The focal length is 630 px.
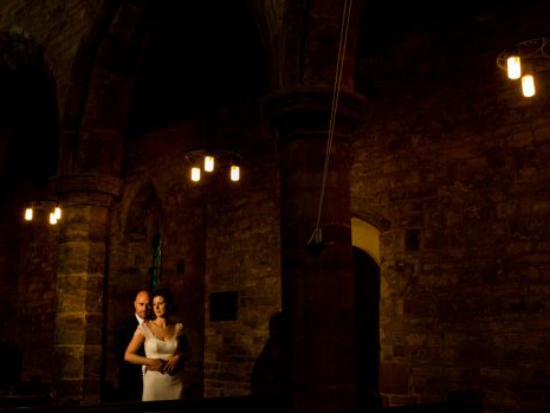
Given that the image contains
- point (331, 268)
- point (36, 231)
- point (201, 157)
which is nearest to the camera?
point (331, 268)

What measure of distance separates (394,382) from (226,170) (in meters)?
4.74

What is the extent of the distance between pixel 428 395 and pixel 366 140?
347cm

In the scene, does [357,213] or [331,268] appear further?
[357,213]

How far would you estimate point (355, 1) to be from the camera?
5.59 m

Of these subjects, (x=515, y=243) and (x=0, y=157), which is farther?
(x=0, y=157)

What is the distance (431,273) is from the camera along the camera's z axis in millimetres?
7786

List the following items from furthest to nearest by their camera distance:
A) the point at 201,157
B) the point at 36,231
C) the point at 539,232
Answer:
1. the point at 36,231
2. the point at 201,157
3. the point at 539,232

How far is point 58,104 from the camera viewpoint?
28.0 ft

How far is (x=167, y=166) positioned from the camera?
12.0 m

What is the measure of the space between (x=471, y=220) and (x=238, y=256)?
408cm

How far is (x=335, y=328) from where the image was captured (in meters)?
4.88

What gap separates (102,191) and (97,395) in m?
2.52

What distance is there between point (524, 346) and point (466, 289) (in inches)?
35.4

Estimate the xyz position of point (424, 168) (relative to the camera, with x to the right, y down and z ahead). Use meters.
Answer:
(1.91, -0.48, 8.09)

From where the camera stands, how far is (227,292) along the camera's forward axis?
1025 cm

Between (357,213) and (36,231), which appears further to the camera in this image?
(36,231)

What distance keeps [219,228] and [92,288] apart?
3.44m

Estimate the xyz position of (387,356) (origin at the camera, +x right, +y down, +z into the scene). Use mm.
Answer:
(1432, 1917, 8022)

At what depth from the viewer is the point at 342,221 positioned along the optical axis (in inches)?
200

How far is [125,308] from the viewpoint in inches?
512

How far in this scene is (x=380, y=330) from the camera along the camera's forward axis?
8.20m

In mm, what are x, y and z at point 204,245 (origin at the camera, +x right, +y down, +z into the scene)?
(-1247, 686, 10945)
